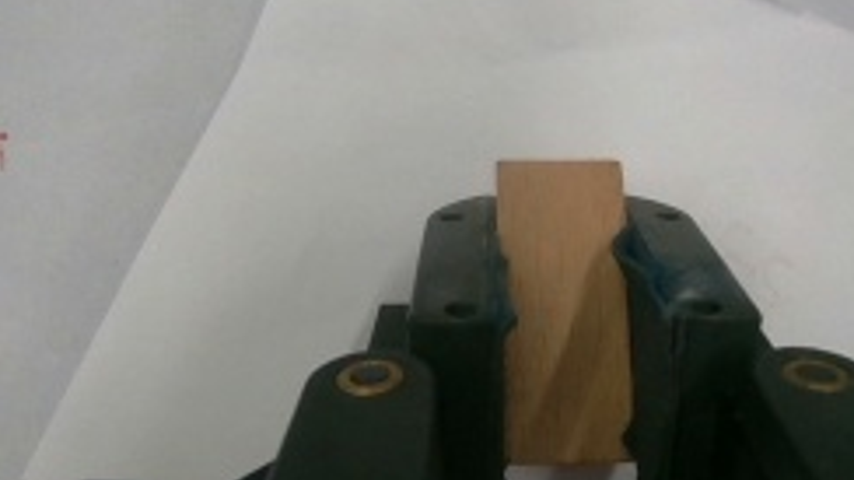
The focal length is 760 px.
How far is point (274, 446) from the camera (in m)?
0.106
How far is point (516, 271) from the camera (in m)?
0.093
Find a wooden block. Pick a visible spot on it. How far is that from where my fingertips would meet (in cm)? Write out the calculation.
Where the fingertips would meet: pixel (548, 282), depth ≈ 10.8 cm
Wooden block: pixel (568, 380), depth ≈ 9.1 cm
Forward = object depth - fingertip depth = 9.1 - 10.8 = -1.7 cm
Right of the fingertips ≈ 0.2 cm
Down from the fingertips ≈ 1.2 cm
Distance = sqrt(forward^2 + right^2 + down^2) = sqrt((-1.7)^2 + 0.2^2 + 1.2^2) = 2.1 cm
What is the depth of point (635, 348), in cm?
9.0
